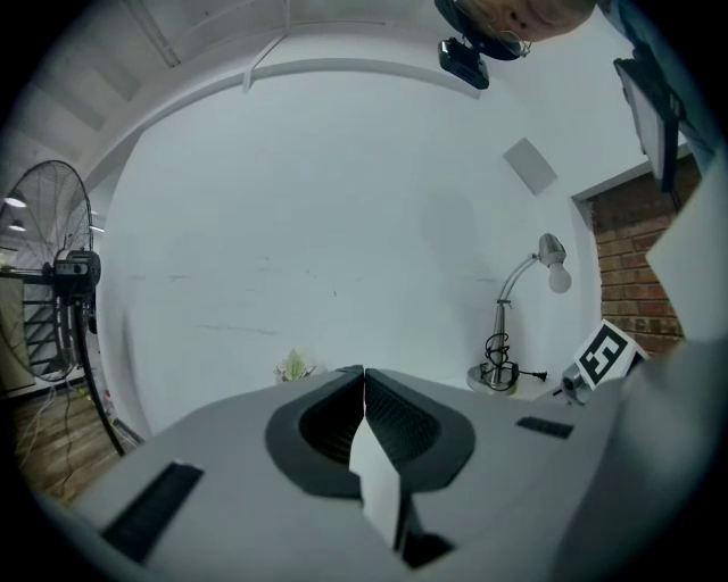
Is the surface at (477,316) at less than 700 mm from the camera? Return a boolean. True
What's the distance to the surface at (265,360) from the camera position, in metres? Approximately 0.423 m.
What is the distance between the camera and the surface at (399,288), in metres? It's roughly 0.457 m from the lens.
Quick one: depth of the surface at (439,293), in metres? Close to 0.463 m.
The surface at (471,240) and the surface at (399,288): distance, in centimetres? About 28.6 cm, straight-line.
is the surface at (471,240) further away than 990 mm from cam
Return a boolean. False
